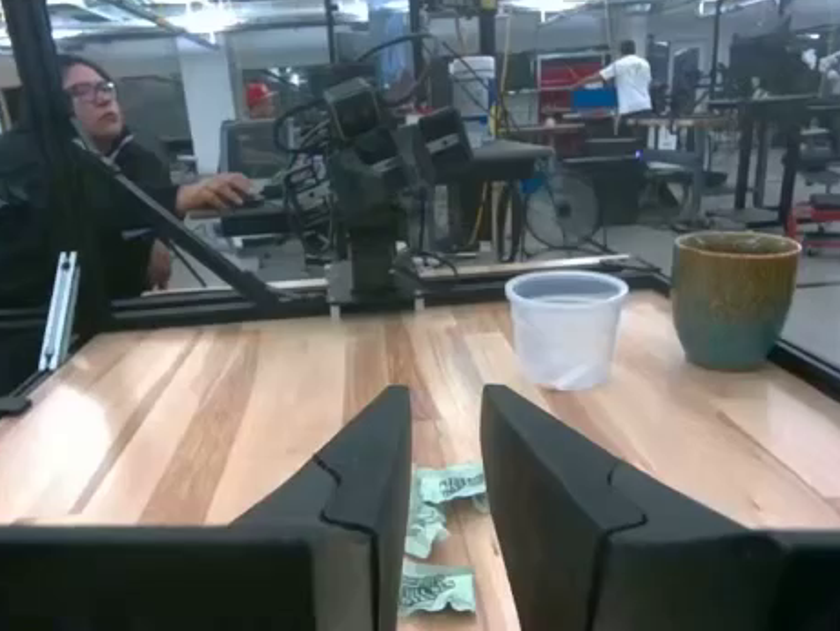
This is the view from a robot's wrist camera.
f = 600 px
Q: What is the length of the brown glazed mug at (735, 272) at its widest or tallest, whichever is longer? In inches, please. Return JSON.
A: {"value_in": 5.3}
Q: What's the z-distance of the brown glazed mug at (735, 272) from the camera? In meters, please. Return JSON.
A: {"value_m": 0.497}
